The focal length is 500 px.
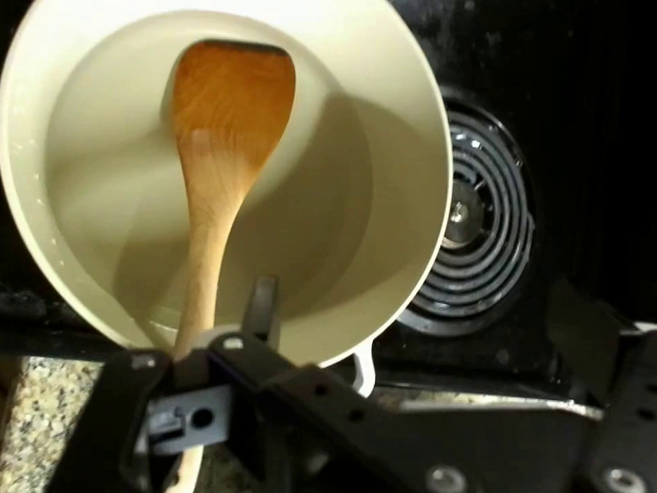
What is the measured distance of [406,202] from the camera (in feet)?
1.15

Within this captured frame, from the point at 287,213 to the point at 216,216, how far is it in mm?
97

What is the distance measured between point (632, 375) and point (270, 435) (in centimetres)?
7.1

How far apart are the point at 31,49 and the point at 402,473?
0.26 metres

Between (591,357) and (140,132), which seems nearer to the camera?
(591,357)

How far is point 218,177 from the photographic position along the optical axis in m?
0.31

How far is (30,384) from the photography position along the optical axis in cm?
36.8

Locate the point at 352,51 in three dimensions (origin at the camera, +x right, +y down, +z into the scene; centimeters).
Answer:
(1.6, -13.2, 33.8)

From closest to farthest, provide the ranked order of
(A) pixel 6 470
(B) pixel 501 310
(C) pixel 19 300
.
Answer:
(C) pixel 19 300 → (A) pixel 6 470 → (B) pixel 501 310

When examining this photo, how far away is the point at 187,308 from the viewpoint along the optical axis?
263 mm

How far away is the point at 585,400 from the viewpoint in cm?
52.0

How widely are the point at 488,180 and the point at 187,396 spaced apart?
419 mm

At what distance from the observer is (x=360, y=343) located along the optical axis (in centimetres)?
29.0

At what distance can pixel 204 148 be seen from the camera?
0.32 metres

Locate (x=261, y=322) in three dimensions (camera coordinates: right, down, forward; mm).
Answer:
(-17, 19, 128)

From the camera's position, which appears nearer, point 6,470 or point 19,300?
point 19,300

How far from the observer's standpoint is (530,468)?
8.2 cm

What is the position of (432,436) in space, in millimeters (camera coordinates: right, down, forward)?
(17, 31, 82)

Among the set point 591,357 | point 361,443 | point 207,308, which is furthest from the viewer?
point 207,308

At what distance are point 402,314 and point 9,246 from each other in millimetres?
299

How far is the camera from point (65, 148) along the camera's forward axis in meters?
0.31

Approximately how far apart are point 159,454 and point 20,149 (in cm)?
19.9
